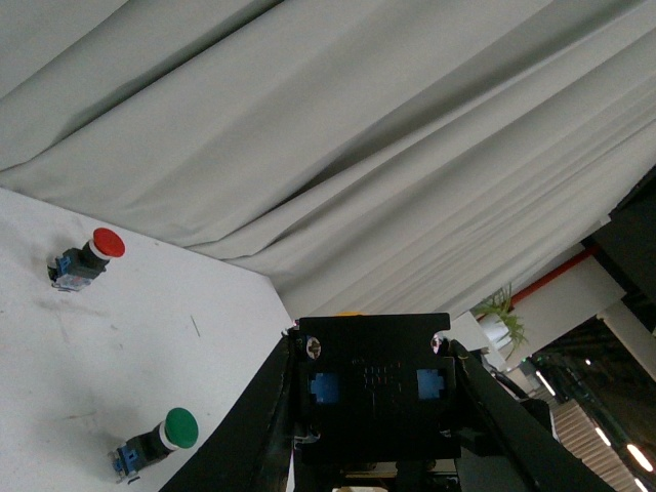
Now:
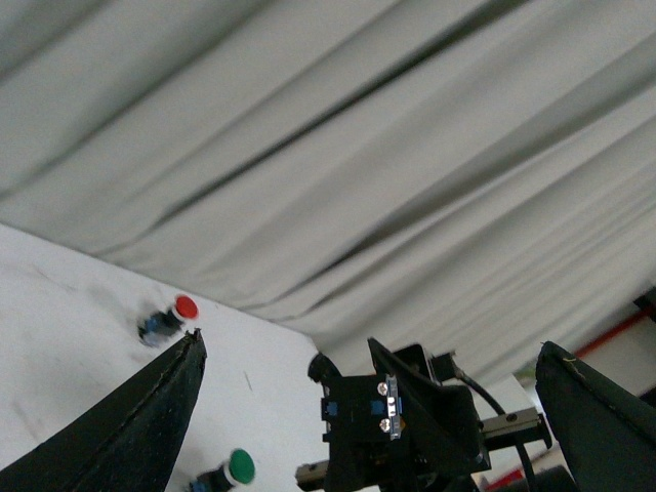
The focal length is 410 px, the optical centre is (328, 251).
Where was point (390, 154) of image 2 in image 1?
[358, 59]
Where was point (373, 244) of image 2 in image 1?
[336, 173]
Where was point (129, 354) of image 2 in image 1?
[36, 300]
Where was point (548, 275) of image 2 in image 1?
[514, 212]
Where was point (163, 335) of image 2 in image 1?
[83, 278]
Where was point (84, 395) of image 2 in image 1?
out of view
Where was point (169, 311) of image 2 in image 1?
[86, 247]
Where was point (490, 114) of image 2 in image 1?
[478, 13]
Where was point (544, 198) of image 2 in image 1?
[521, 127]
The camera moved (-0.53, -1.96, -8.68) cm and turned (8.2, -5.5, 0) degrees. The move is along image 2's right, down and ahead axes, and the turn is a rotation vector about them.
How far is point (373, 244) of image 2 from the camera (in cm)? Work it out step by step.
In image 1: (336, 173)
Lens distortion: small
Without the rotation = (336, 173) rotated by (-8.2, 5.5, 0) degrees = (375, 232)
Shift in y = 232 − 244 = -12 px
Pixels from centre = 232 − 251 = -19 px
Depth = (focal length × move down − pixels from centre × move ahead) ÷ shift = (410 × (-1.96) − (-19) × (-8.68)) ÷ (-12) = (-803.6 − 164.92) ÷ (-12) = -968.52 ÷ (-12) = 80.7 cm
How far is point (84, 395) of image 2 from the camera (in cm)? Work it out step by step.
In image 1: out of view, so can't triangulate
Depth ≈ 41.9 cm
